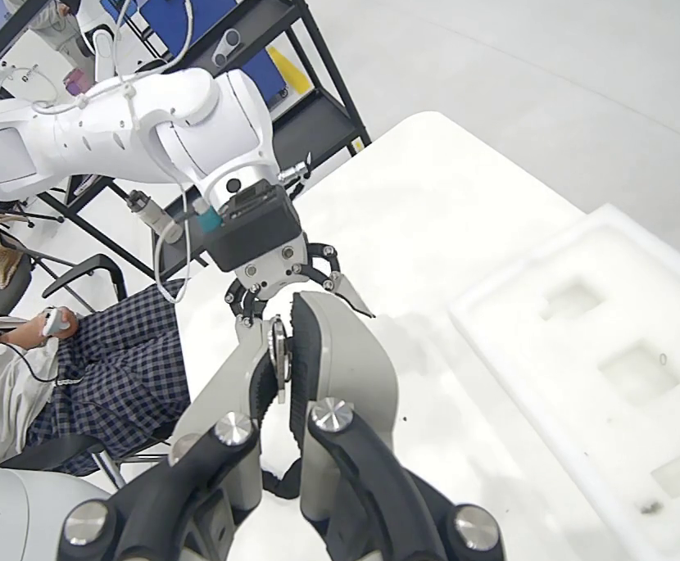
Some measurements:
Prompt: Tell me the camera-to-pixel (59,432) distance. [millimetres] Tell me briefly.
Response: Approximately 719 mm.

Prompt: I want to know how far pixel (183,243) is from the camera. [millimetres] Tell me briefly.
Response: The depth is 1303 mm.

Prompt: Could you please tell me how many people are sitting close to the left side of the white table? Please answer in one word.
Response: One

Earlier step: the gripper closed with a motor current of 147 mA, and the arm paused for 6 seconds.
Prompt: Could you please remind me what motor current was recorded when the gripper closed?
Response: The recorded motor current was 147 mA.

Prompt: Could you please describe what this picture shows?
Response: A gripper holds a small metallic object above a white table while a white robot arm with its own gripper reaches in from the upper left, near a seated person.

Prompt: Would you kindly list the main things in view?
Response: Robot arm, grippers, white table, white tray, black shelves, seated person

